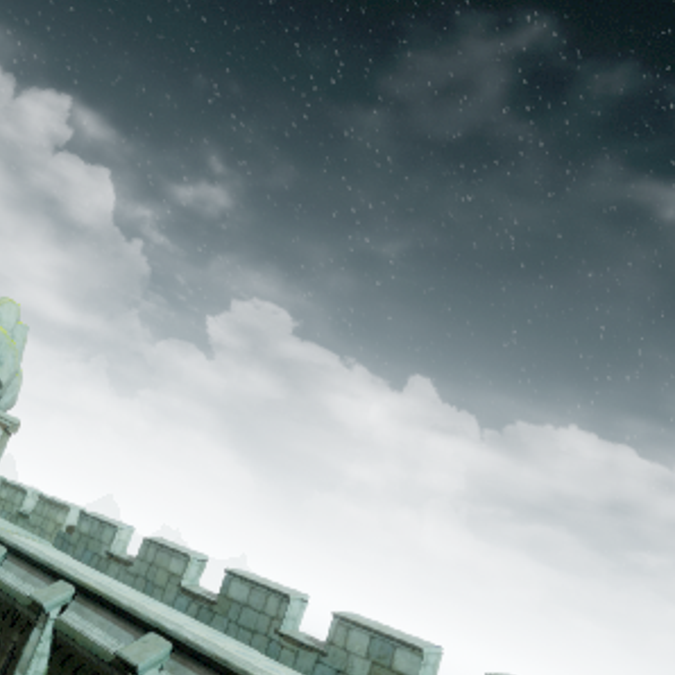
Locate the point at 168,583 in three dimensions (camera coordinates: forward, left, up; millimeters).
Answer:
(19296, 4716, -6664)

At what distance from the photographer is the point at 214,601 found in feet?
59.1

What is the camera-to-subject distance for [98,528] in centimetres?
2223

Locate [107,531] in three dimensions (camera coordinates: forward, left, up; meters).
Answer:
(21.91, 7.32, -6.07)

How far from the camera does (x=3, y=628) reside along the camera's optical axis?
1687cm

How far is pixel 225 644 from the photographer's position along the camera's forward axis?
50.3 feet

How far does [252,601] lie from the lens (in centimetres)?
1737

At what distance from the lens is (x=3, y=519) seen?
25860mm

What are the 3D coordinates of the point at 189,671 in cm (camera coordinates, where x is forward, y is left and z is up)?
(1277, 274, -594)

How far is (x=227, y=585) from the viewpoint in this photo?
1807cm

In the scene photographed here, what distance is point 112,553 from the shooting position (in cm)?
2121

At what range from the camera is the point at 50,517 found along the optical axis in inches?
952
